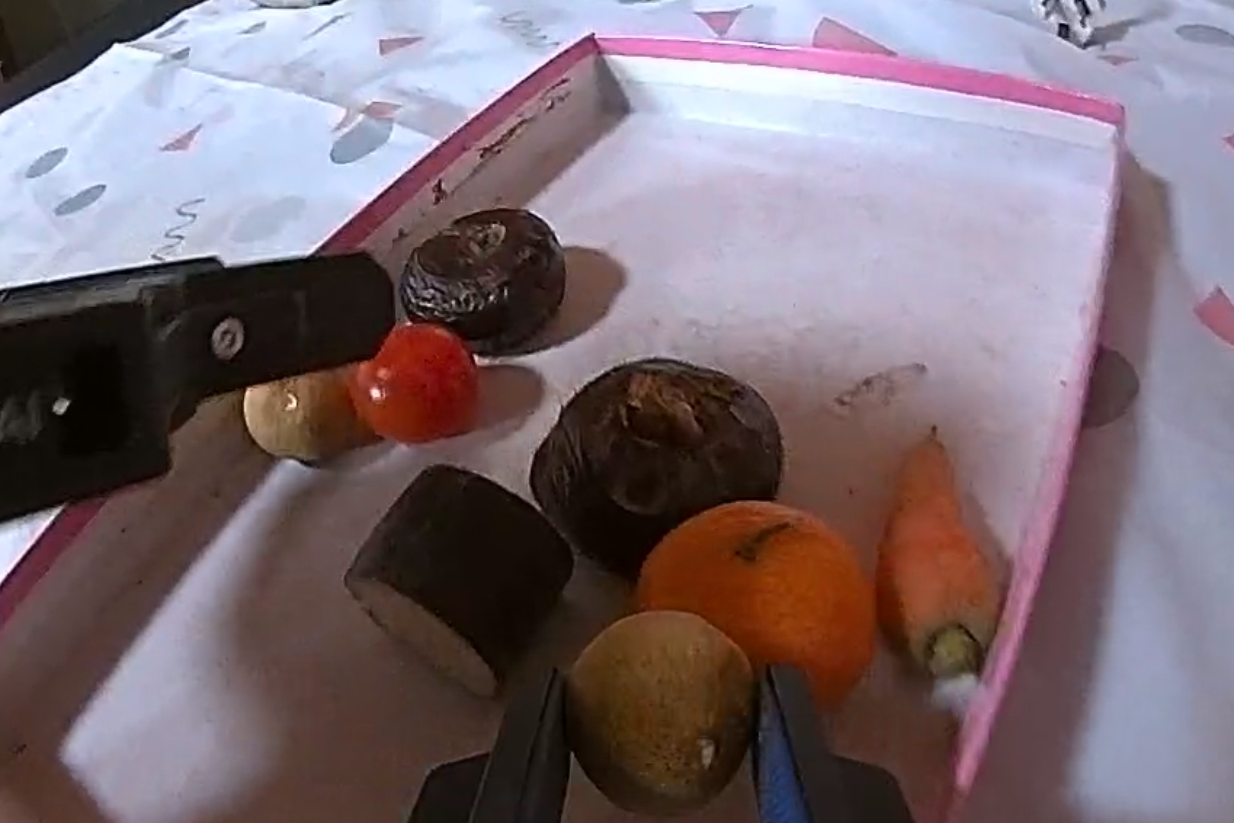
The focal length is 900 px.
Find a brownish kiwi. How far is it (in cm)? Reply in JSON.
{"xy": [662, 713], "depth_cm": 11.0}
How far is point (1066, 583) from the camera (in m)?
0.161
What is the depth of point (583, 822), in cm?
14.5
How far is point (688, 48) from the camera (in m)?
0.289
